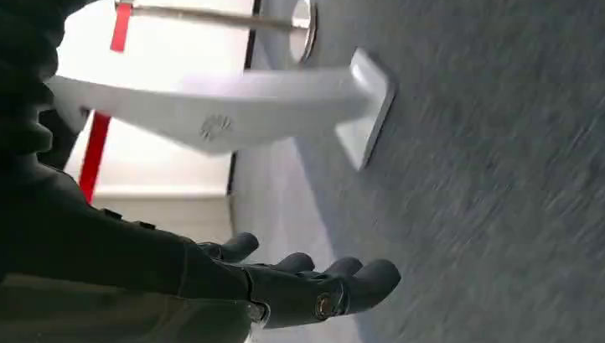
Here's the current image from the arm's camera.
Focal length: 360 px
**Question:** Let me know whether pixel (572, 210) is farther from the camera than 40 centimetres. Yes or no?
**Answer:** yes

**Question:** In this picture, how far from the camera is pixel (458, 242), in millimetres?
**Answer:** I'd estimate 758 millimetres.

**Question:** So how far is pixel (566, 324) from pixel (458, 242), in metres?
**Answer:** I get 0.233 metres.

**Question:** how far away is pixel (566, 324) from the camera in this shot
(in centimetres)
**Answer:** About 55.5 centimetres from the camera.

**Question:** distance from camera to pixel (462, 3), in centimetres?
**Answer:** I'd estimate 75.3 centimetres.

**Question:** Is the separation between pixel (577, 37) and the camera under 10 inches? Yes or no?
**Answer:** no

